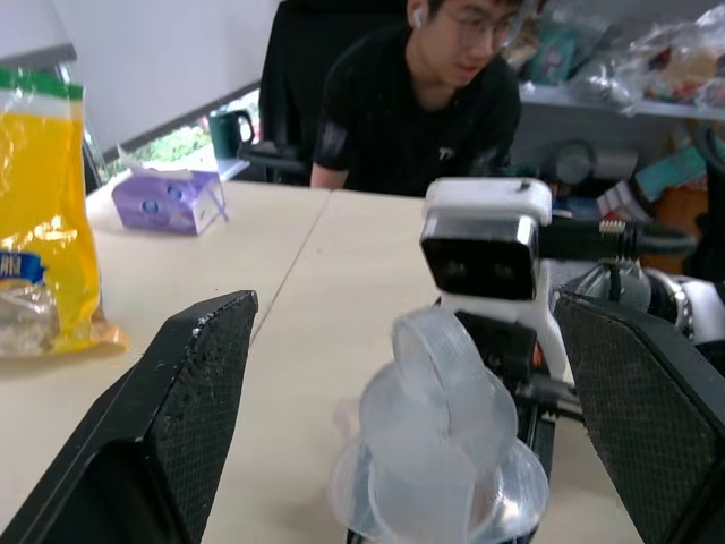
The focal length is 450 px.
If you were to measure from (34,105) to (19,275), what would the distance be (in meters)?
0.125

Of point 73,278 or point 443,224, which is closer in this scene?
point 443,224

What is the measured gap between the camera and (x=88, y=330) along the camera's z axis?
36.8cm

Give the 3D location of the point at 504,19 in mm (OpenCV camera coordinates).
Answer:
(234, -421, 726)

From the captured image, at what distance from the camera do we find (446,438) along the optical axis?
0.120 metres

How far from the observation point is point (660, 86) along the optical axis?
51.43 inches

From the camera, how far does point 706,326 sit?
0.302 meters

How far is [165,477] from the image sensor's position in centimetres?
6.1

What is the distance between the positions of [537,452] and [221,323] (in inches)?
5.15

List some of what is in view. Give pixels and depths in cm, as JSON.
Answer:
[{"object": "person", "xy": [419, 91], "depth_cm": 87.2}]

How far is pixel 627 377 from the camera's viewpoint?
7.6cm

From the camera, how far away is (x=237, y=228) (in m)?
0.612

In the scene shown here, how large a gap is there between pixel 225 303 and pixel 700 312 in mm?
338

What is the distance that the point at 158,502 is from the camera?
0.061 meters

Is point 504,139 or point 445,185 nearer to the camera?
point 445,185

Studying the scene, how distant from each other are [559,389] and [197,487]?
14.2 cm

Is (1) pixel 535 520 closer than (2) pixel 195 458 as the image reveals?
No

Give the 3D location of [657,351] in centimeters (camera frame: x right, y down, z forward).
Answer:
(4.7, 1.2, 7.0)
